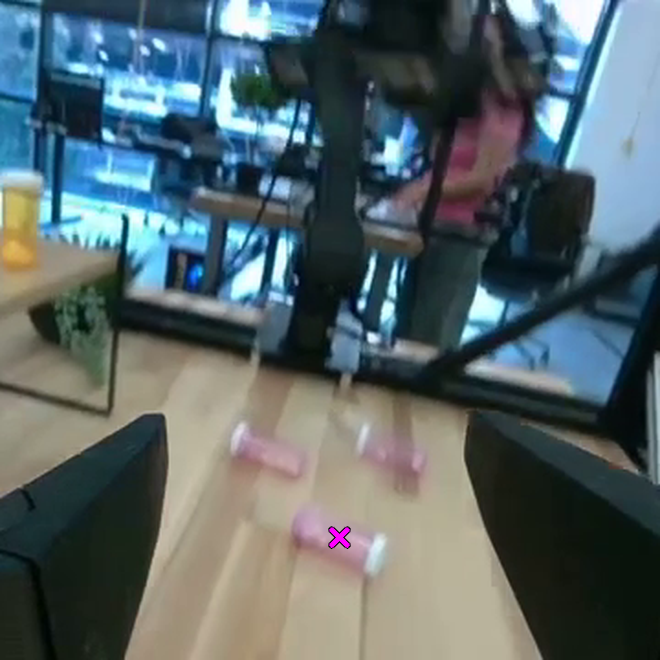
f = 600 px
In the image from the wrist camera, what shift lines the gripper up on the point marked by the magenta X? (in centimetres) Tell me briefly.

Roughly 4.1 centimetres to the right and 20.9 centimetres down.

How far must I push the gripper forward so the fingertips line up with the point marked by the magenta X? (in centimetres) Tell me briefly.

Something like 23.3 centimetres.

